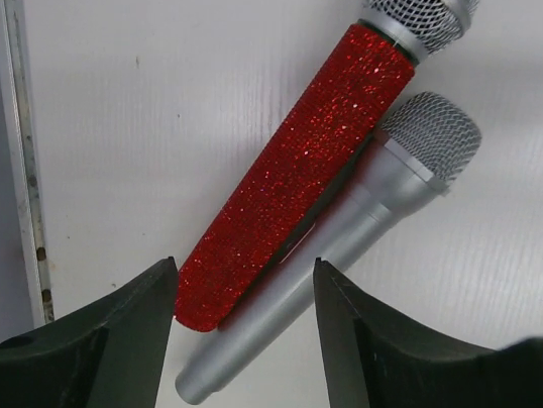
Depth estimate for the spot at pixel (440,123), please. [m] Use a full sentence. The spot at pixel (440,123) appears at a camera distance of 0.180m.
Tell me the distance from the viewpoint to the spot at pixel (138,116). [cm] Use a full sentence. Measured from the camera, the spot at pixel (138,116) is 24.0cm away.
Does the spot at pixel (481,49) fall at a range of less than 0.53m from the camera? Yes
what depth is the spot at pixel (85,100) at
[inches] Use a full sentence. Looking through the camera, the spot at pixel (85,100) is about 9.5in away.
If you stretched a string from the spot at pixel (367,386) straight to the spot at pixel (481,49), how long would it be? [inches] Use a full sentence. Measured point to point, the spot at pixel (367,386) and the spot at pixel (481,49) are 8.0in apart.
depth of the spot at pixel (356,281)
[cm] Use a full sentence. The spot at pixel (356,281) appears at a camera distance of 24.7cm.
